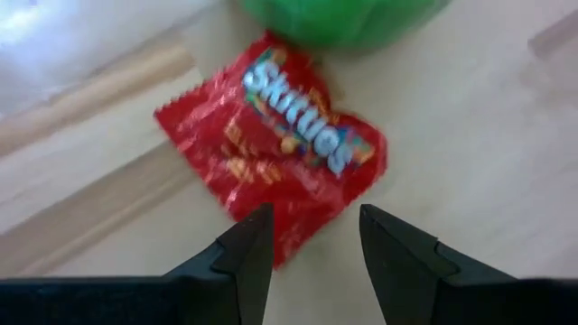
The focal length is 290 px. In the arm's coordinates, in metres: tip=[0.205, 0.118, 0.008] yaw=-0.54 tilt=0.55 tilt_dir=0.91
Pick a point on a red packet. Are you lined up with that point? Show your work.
Red packet: at (275, 148)
Spot straight below the gripper: (314, 217)
Error right in the image ≈ -0.016 m
Error up in the image ≈ 0.027 m
Image right, in the arm's axes = (cos(yaw), sin(yaw)) = (cos(-0.54), sin(-0.54)) = (0.858, -0.514)
Image up, in the arm's axes = (-sin(yaw), cos(yaw)) = (0.514, 0.858)
Move = error right * image right + error up * image up = -0.016 * (0.858, -0.514) + 0.027 * (0.514, 0.858) = (0.000, 0.031) m
Target = tip + move = (0.205, 0.118) + (0.000, 0.031) = (0.205, 0.149) m
Distance to move = sqrt(0.000^2 + 0.031^2) = 0.031 m
Lined up (within 0.02 m)? 0.031 >= 0.02, so no
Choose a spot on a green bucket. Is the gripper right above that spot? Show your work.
Green bucket: at (339, 18)
Spot straight below the gripper: (314, 217)
Error right in the image ≈ 0.006 m
Error up in the image ≈ 0.066 m
Image right, in the arm's axes = (cos(yaw), sin(yaw)) = (cos(-0.54), sin(-0.54)) = (0.858, -0.514)
Image up, in the arm's axes = (-sin(yaw), cos(yaw)) = (0.514, 0.858)
Move = error right * image right + error up * image up = 0.006 * (0.858, -0.514) + 0.066 * (0.514, 0.858) = (0.039, 0.054) m
Target = tip + move = (0.205, 0.118) + (0.039, 0.054) = (0.244, 0.172) m
Distance to move = sqrt(0.039^2 + 0.054^2) = 0.067 m
Lined up (within 0.02 m)? 0.067 >= 0.02, so no
